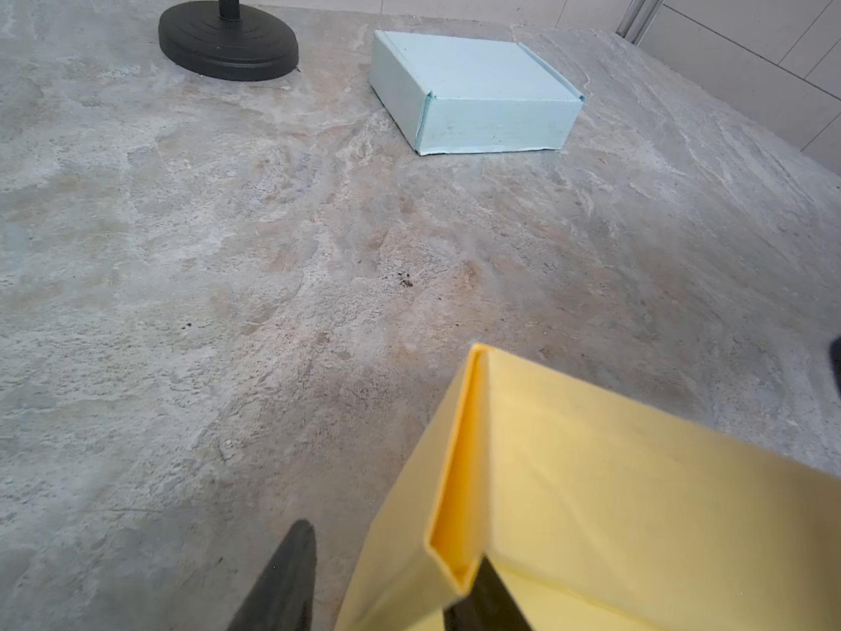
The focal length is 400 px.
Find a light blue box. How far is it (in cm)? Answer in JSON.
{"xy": [470, 95], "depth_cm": 29.9}
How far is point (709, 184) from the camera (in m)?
0.388
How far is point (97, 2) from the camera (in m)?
0.364
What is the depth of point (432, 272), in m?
0.240
